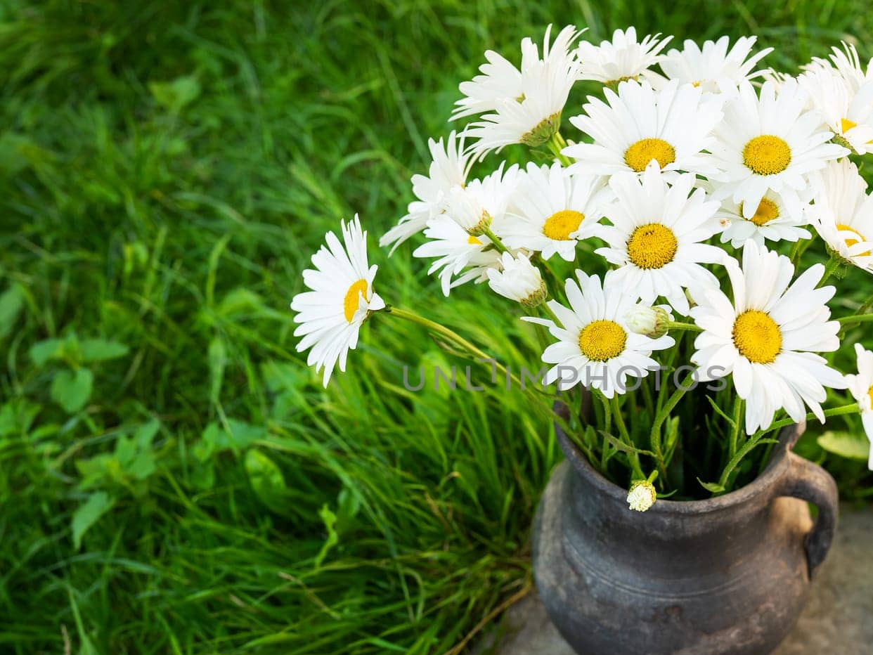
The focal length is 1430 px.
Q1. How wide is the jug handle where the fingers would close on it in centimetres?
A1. 3.0 cm

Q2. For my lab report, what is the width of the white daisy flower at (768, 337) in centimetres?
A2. 7.4 cm

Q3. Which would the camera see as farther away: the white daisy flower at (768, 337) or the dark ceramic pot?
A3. the dark ceramic pot

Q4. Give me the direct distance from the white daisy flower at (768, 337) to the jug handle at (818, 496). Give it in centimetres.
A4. 18.2 cm

